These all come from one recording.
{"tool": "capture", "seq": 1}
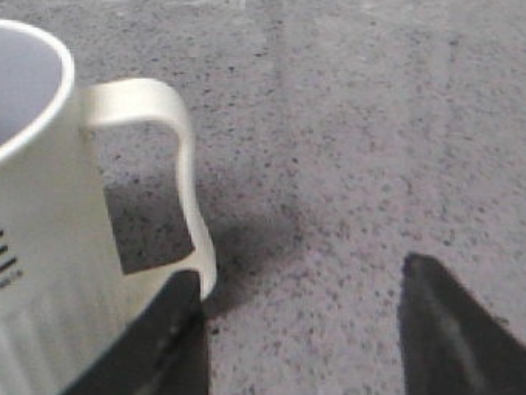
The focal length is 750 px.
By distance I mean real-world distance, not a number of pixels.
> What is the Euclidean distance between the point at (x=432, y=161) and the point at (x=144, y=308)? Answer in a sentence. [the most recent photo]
Between the point at (x=432, y=161) and the point at (x=144, y=308), the distance is 21.0 cm.
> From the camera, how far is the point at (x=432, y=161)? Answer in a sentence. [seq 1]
The range from the camera to the point at (x=432, y=161) is 29.3 cm.
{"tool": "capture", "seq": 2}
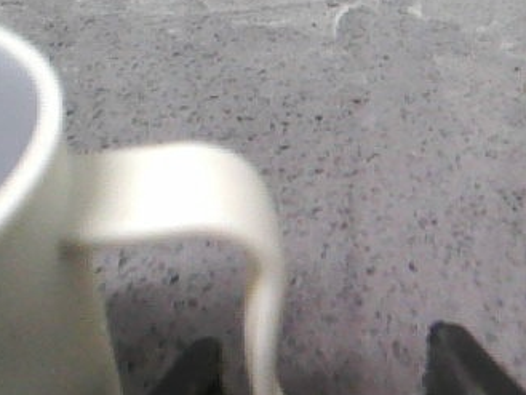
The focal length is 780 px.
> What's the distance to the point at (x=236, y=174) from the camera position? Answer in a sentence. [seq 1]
By my estimate, the point at (x=236, y=174) is 30.0 cm from the camera.
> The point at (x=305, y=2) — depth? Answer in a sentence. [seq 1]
The distance between the camera and the point at (x=305, y=2) comes out to 40.9 cm.
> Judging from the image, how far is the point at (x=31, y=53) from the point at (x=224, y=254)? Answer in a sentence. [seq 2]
Measured in 3D, the distance from the point at (x=31, y=53) to the point at (x=224, y=254) is 11.3 cm.
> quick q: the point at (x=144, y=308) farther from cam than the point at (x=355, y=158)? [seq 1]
no
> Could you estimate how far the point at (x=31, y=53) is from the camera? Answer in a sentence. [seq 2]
The distance between the lens and the point at (x=31, y=53) is 11.1 cm.
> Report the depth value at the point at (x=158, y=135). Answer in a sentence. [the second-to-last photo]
The z-distance from the camera to the point at (x=158, y=135) is 32.5 cm.
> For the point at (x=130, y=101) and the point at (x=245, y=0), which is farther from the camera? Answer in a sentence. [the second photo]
Of the point at (x=130, y=101) and the point at (x=245, y=0), the one with the larger depth is the point at (x=245, y=0).
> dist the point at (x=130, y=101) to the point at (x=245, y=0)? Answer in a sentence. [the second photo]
From the point at (x=130, y=101) to the point at (x=245, y=0) it is 9.4 cm.
